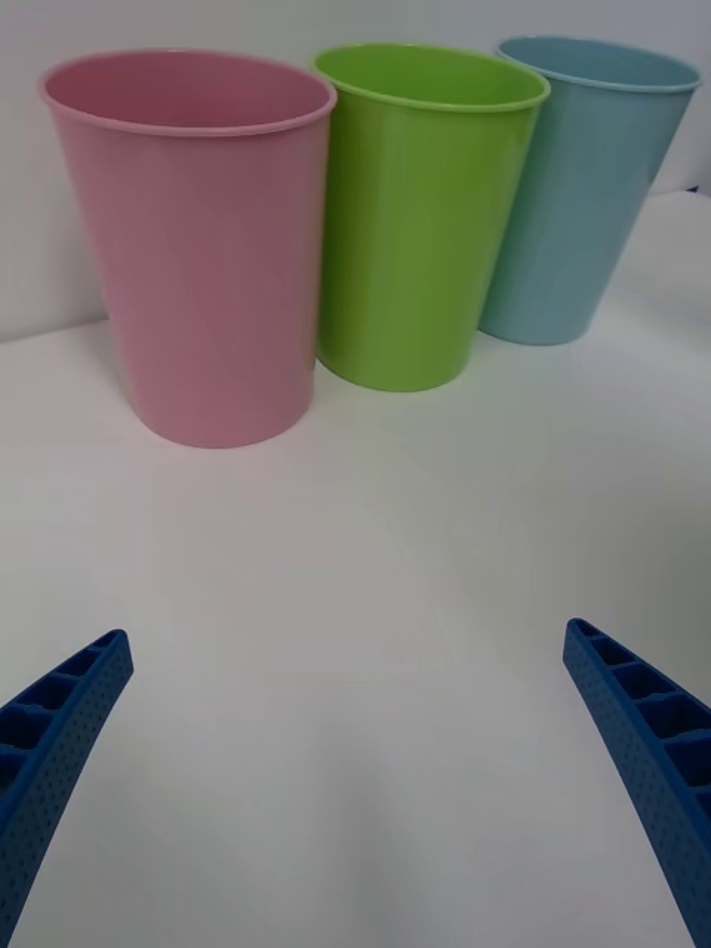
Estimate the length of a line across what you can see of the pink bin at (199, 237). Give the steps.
Physical span ≈ 25.7 cm
Opposite edges: (161, 435), (191, 51)
Span in the image = sqrt((191 - 161)^2 + (435 - 51)^2) = 385 px
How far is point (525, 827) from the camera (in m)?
0.254
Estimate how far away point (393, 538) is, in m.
0.371
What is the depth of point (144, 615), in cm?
31.5
